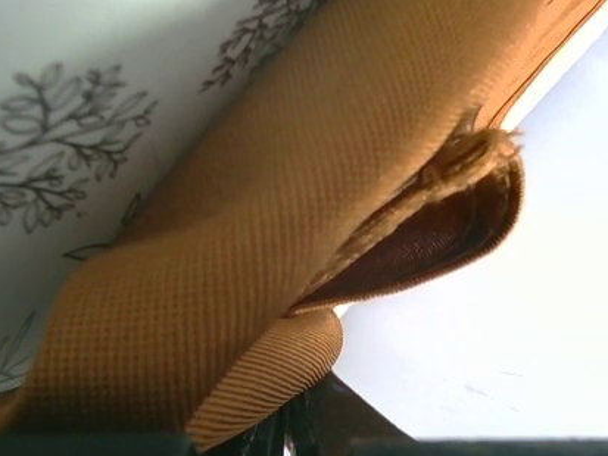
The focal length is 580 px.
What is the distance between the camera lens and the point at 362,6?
0.064 metres

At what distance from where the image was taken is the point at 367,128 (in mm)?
61

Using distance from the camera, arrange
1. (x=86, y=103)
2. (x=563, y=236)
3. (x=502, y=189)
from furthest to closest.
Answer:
(x=563, y=236) → (x=502, y=189) → (x=86, y=103)

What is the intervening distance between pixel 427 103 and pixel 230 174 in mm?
22

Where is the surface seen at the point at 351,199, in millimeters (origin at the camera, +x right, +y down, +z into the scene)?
(5, -3, 61)

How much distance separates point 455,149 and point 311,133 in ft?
0.074

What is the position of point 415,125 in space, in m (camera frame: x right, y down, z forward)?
(0.012, -0.011, 0.062)

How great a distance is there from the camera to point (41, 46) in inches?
1.50

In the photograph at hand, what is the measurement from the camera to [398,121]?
2.42 inches

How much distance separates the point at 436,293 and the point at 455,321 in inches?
1.62

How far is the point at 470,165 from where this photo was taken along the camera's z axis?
7.4 centimetres

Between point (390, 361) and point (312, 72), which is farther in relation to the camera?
point (390, 361)

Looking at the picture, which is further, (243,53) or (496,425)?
(496,425)

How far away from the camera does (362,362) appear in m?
0.777

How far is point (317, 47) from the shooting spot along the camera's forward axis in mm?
64

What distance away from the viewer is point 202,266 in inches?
2.26

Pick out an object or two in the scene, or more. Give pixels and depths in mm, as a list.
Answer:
- napkin [317, 200]: 60 mm
